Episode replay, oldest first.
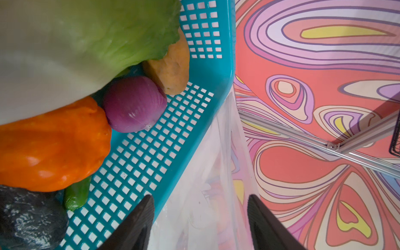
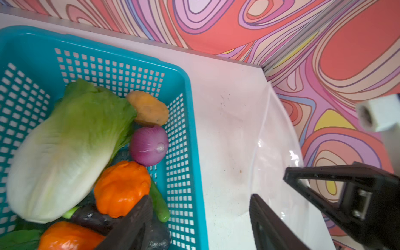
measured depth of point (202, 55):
530 millimetres
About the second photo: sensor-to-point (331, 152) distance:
529 millimetres
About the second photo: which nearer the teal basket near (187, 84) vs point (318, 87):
the teal basket near (187, 84)
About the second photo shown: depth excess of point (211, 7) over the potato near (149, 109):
127 millimetres
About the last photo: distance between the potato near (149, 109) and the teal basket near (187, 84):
88 millimetres
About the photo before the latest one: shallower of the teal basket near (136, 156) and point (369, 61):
the teal basket near (136, 156)
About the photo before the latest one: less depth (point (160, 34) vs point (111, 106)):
point (160, 34)
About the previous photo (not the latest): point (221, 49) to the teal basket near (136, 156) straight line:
182 millimetres
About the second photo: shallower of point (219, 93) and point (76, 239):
point (76, 239)
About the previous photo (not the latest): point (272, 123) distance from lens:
722 millimetres
